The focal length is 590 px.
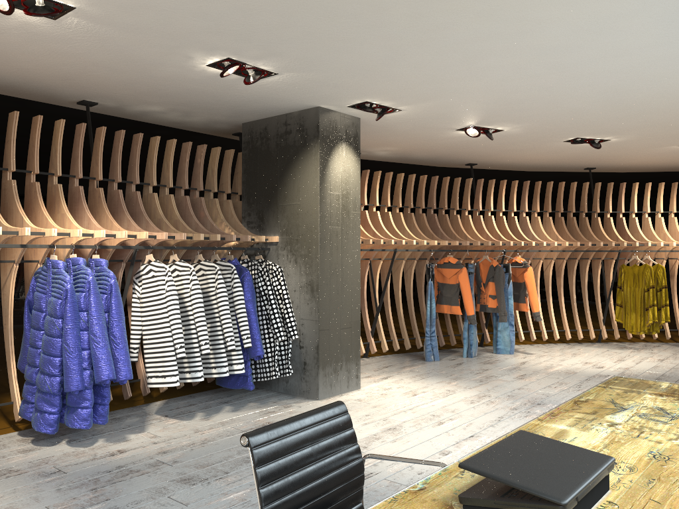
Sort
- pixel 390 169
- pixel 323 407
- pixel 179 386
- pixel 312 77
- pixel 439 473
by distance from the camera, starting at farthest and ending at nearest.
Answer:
pixel 390 169, pixel 179 386, pixel 312 77, pixel 323 407, pixel 439 473

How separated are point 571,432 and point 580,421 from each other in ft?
0.54

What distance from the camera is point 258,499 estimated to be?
160 cm

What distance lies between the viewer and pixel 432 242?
7.60 metres

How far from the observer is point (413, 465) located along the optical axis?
12.5 ft

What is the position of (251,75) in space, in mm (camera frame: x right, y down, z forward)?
(-674, -1299, 4511)

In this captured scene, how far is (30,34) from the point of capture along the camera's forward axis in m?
3.77

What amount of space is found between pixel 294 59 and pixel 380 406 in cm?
306

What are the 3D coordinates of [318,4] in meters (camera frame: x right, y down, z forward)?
(-0.12, -1.35, 3.31)

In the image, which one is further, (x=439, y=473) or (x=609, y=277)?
(x=609, y=277)

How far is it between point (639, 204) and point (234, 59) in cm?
1429

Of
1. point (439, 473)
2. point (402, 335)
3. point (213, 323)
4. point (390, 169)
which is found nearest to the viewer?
point (439, 473)

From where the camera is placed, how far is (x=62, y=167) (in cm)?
1027

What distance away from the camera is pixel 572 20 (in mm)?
3547

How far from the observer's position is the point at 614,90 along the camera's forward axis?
5041 mm

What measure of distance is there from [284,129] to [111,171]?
1.69 meters

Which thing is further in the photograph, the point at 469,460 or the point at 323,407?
the point at 323,407

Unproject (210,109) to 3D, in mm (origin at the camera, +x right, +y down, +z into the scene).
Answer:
(-1246, -1309, 5681)

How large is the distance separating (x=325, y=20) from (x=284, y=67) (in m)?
0.96

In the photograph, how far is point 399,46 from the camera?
3.99m

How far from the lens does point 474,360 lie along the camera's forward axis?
24.9ft

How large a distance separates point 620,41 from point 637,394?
8.03ft

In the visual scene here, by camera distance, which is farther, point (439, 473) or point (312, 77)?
point (312, 77)
